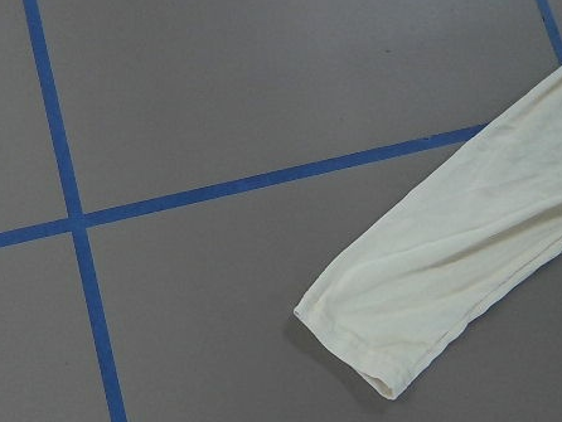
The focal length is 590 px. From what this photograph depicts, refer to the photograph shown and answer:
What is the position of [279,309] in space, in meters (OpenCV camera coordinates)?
(-0.001, 0.069, 0.407)

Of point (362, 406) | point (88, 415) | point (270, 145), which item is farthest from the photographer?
point (270, 145)

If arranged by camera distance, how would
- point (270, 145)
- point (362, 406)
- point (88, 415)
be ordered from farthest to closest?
point (270, 145) > point (362, 406) > point (88, 415)

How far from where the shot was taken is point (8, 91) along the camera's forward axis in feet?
1.375

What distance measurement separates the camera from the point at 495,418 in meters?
0.409

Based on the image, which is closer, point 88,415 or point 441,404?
point 88,415

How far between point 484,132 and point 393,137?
7.1 centimetres

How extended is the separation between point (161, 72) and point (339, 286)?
205 millimetres

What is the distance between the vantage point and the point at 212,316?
400 millimetres

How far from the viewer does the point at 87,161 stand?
1.360 feet

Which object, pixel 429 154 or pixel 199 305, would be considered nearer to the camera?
pixel 199 305

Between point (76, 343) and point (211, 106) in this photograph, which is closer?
point (76, 343)

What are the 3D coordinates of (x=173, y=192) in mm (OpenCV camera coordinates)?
(-77, -13, 417)

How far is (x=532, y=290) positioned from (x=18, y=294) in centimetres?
36.5

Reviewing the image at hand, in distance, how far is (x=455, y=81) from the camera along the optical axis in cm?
46.9

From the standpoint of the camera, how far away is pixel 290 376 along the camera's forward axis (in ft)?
1.304

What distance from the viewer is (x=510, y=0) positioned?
0.493 metres

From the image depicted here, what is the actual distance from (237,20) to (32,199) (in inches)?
7.99

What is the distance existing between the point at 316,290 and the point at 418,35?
222 millimetres

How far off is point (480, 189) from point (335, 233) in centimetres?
11.7

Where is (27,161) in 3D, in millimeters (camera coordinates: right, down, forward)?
(-178, -34, 409)

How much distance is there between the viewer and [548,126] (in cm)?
46.5

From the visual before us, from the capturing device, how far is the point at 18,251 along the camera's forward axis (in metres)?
0.393
